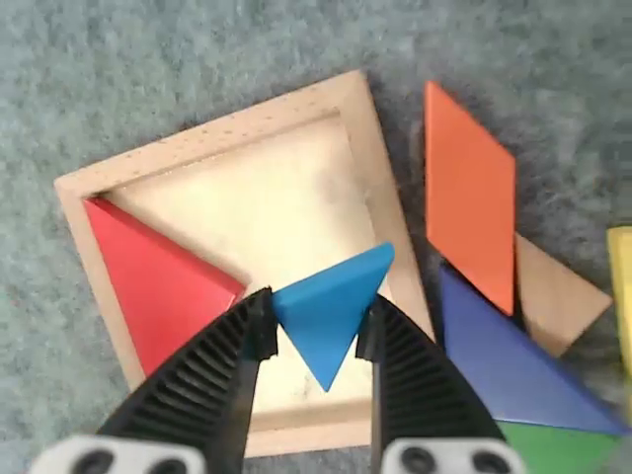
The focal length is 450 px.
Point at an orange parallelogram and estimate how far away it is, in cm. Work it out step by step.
Position in the image: (469, 193)
Edge pixels: (425, 198), (514, 198)
Size in the image = 514 - 425 = 89 px
Real size ≈ 2.6 cm
Distance from the camera = focal length × real size / size in the image = 450 × 2.6 / 89 = 13.1 cm
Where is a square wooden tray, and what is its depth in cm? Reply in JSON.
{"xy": [212, 143], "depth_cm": 15.7}
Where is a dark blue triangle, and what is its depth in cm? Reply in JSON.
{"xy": [504, 355], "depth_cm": 13.8}
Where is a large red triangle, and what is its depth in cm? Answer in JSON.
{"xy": [158, 276], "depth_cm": 17.2}
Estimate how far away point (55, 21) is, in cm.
17.9
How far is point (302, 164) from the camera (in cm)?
15.3
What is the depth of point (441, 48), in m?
0.139
